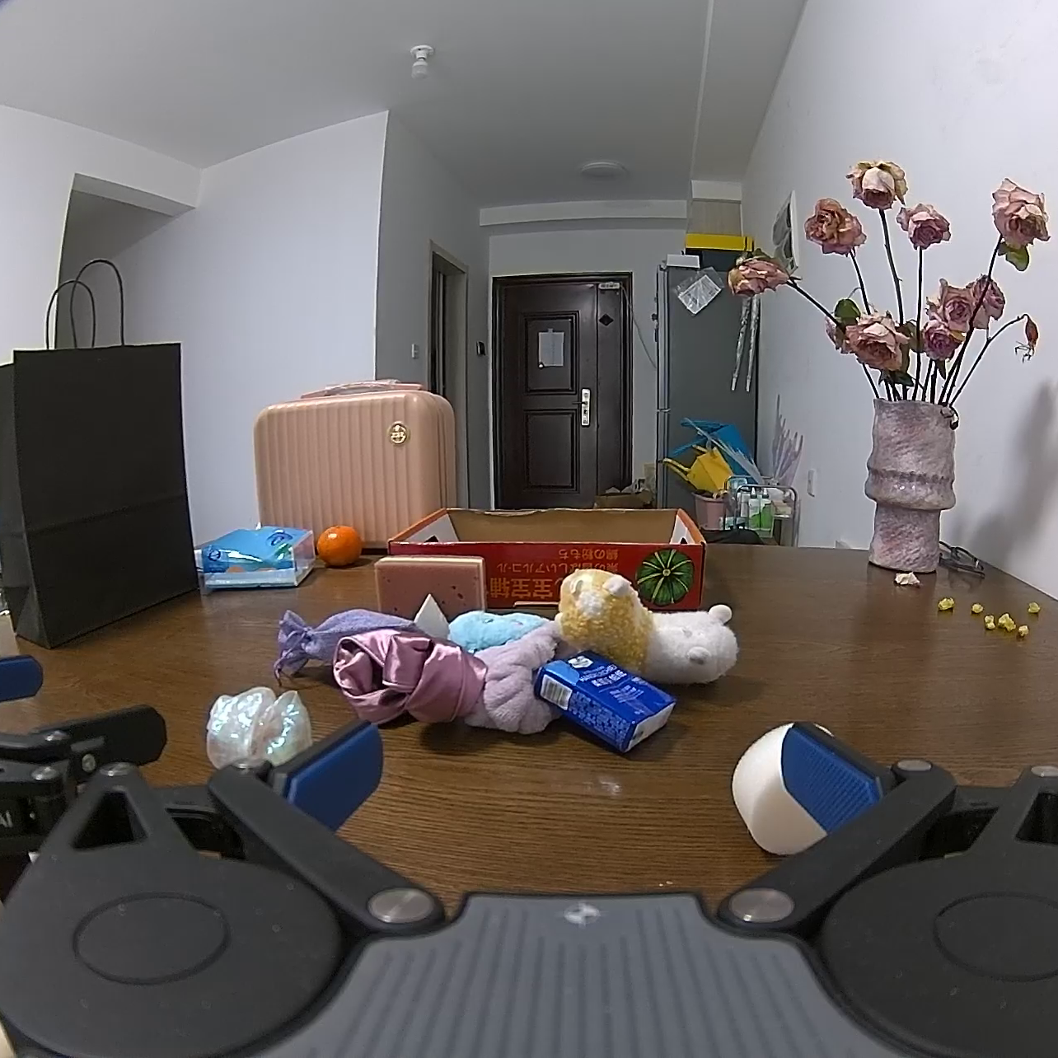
In image coordinates, is the red cardboard box at (530, 550) located right or left of the pink suitcase at (365, 457)?

right

If the gripper picked up the pink suitcase at (365, 457), would it bring it closer to the camera or farther from the camera to place it at the pink sponge block at (456, 579)?

closer

Against the blue tissue pack at (593, 691), is the pink suitcase at (365, 457) positioned right or left in this shot?

left

